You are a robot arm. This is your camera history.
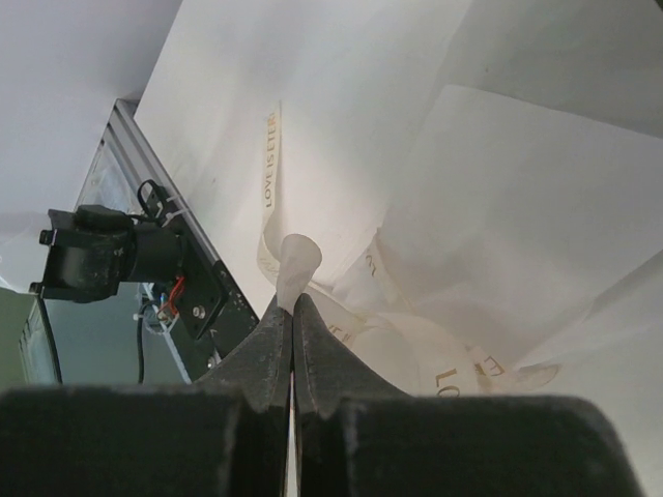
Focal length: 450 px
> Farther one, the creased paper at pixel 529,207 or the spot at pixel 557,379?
the spot at pixel 557,379
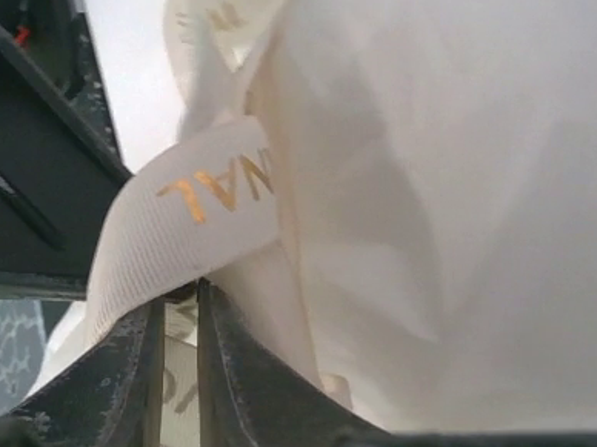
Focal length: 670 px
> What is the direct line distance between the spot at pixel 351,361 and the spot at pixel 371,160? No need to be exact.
about 0.07 metres
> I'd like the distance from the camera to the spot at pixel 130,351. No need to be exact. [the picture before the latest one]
about 0.56 metres
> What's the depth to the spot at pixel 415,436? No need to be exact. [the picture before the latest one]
about 0.03 metres
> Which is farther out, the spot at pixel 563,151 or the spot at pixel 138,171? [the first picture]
the spot at pixel 138,171
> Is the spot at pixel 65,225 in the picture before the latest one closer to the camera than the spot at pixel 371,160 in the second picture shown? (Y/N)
N
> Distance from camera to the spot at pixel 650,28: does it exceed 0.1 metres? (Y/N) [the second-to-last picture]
Y
